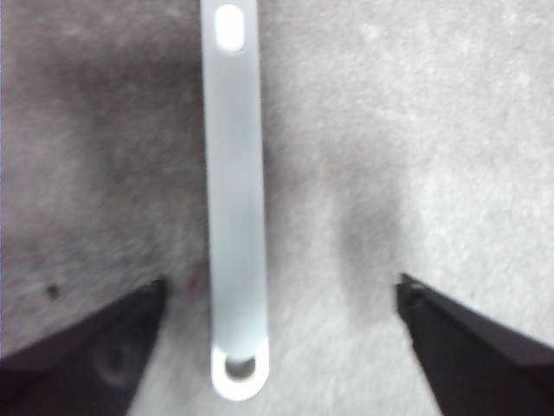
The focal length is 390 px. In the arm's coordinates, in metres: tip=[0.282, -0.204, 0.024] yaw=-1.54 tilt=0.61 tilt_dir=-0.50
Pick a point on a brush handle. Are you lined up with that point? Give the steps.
Brush handle: pixel (235, 199)
Spot straight below the gripper: (270, 286)
Error right in the picture ≈ -0.016 m
Error up in the picture ≈ 0.030 m
Picture right, in the arm's axes = (cos(yaw), sin(yaw)) = (cos(-1.54), sin(-1.54)) = (0.031, -1.000)
Picture up, in the arm's axes = (-sin(yaw), cos(yaw)) = (1.000, 0.031)
Move = error right * picture right + error up * picture up = -0.016 * (0.031, -1.000) + 0.030 * (1.000, 0.031) = (0.030, 0.017) m
Target = tip + move = (0.282, -0.204) + (0.030, 0.017) = (0.312, -0.187) m
Distance to move = sqrt(0.030^2 + 0.017^2) = 0.034 m
Lined up (within 0.02 m)? 0.034 >= 0.02, so no
